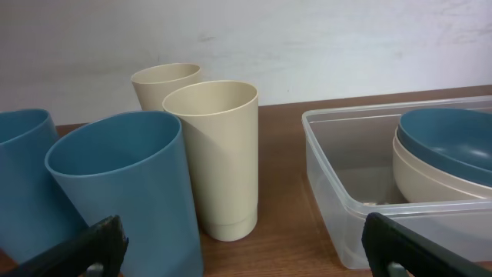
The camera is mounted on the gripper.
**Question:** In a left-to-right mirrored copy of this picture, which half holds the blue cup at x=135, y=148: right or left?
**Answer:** Right.

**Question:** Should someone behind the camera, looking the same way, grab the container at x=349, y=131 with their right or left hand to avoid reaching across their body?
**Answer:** Right.

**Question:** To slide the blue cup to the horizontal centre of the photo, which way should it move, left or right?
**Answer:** Right.

